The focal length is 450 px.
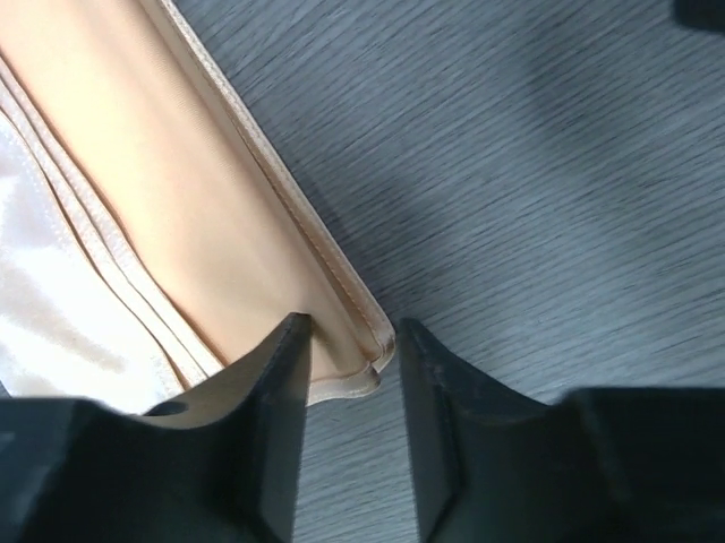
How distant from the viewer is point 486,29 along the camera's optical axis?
0.124 meters

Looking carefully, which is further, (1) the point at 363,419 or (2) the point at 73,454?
(1) the point at 363,419

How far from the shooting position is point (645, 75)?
0.118 meters

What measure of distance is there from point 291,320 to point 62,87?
11.7cm

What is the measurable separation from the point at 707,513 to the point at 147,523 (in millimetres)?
48

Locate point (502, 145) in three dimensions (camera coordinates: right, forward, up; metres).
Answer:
(0.041, 0.131, 0.038)

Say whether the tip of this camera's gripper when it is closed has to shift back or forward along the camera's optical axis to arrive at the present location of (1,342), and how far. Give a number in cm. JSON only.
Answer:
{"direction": "forward", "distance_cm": 3.8}

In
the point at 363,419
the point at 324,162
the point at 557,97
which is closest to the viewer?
the point at 557,97

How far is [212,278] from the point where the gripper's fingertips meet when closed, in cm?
5.5

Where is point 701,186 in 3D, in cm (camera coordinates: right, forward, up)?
(9.3, 12.1, 2.4)

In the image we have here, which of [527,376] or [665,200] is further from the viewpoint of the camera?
[527,376]

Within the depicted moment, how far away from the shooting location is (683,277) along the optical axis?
0.422 ft

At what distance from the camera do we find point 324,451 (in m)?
0.176

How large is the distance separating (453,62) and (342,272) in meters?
0.073

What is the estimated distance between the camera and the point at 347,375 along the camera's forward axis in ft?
0.508

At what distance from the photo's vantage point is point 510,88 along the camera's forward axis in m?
0.126

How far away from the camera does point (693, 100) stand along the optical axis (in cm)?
11.7

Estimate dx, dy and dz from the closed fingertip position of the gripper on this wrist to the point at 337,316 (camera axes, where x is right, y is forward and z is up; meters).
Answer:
(-0.006, 0.000, 0.004)

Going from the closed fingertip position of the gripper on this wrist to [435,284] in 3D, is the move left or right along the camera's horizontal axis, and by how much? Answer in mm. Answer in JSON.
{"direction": "right", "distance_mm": 27}

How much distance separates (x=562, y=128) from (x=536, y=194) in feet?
0.064

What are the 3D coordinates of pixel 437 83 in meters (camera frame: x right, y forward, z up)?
(0.022, 0.130, 0.056)

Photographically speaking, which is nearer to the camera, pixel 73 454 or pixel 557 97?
pixel 73 454

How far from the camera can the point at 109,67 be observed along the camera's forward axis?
0.485ft

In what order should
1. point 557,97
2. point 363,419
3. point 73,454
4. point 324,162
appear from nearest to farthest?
point 73,454 < point 557,97 < point 324,162 < point 363,419

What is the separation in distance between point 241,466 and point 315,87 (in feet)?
0.374

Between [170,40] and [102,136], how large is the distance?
0.140 ft

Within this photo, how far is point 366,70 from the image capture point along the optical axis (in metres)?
0.134
